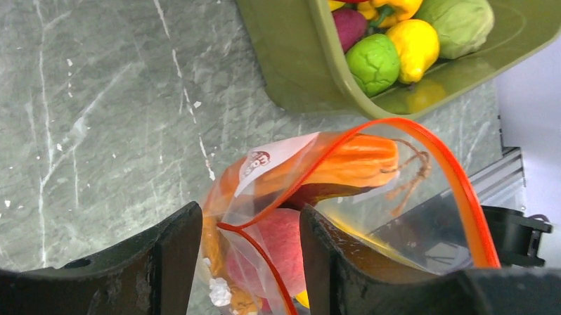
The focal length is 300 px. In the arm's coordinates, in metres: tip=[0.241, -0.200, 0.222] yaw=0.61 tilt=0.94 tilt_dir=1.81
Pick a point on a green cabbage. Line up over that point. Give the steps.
Green cabbage: pixel (460, 19)
Spot straight below the gripper: (173, 179)
Error right in the picture ≈ 0.335 m
Error up in the picture ≈ 0.204 m
Picture right, in the arm's axes = (cos(yaw), sin(yaw)) = (cos(0.61), sin(0.61)) = (0.820, 0.573)
Picture up, in the arm's axes = (-sin(yaw), cos(yaw)) = (-0.573, 0.820)
Move = error right × picture right + error up × picture up = 0.335 × (0.820, 0.573) + 0.204 × (-0.573, 0.820) = (0.158, 0.359) m
Goal = tip + move = (0.241, -0.200) + (0.158, 0.359) = (0.399, 0.159) m
Length of the move = √(0.158² + 0.359²) = 0.392 m
Already lined up (within 0.02 m)? 0.392 ≥ 0.02, so no
